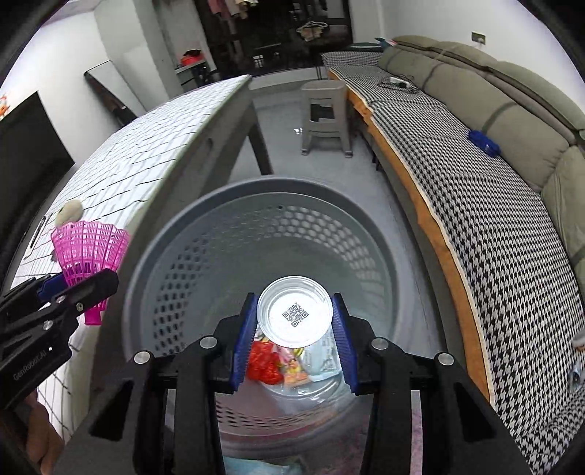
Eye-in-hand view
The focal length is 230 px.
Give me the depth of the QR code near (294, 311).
About 12.3 cm

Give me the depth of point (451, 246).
About 48.1 cm

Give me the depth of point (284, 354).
About 31.5 cm

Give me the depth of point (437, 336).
About 66.8 cm

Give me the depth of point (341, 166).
About 137.8 cm

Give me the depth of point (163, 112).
About 60.3 cm

